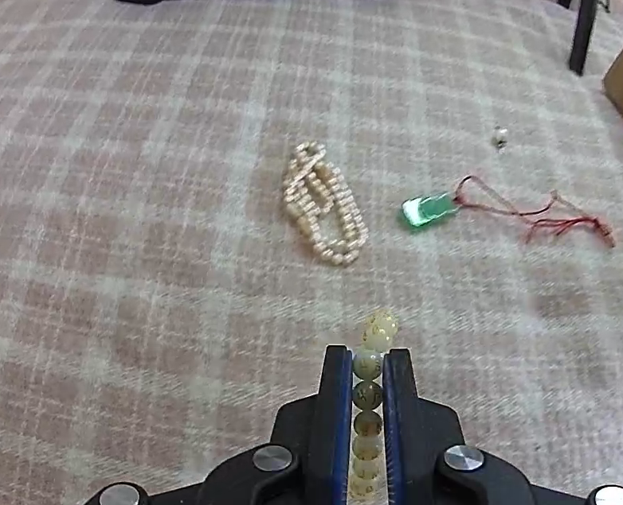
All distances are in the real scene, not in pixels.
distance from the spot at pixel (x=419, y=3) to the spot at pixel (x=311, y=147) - 201 millimeters
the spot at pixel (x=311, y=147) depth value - 258 millimeters
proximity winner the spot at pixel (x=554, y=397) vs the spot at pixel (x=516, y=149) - the spot at pixel (x=554, y=397)
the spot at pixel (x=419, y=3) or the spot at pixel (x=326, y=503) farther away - the spot at pixel (x=419, y=3)
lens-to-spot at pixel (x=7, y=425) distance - 169 millimeters
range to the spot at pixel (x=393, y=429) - 88 millimeters
